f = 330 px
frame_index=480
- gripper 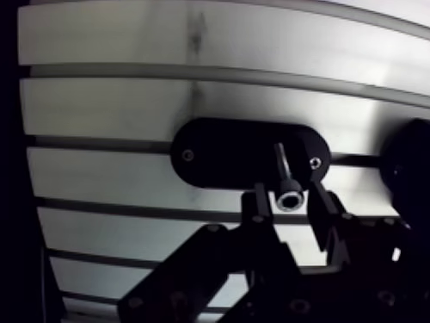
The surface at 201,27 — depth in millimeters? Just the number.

186

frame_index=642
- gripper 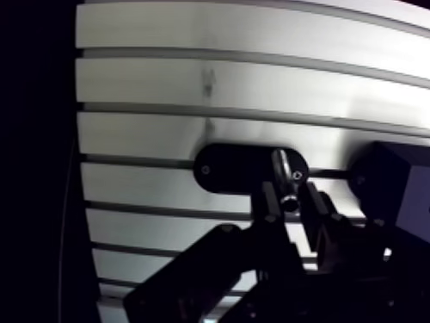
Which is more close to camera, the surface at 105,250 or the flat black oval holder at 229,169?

flat black oval holder at 229,169

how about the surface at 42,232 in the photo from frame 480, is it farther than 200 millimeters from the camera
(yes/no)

yes

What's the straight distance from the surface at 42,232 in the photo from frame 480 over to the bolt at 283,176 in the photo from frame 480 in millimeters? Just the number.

200

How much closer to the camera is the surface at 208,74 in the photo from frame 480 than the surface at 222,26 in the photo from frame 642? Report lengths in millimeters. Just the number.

58

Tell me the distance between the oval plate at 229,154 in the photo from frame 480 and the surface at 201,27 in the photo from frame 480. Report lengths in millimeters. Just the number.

81

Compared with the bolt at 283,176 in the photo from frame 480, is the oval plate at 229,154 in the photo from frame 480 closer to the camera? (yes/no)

no

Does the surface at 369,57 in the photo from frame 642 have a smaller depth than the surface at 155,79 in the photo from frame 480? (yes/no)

no

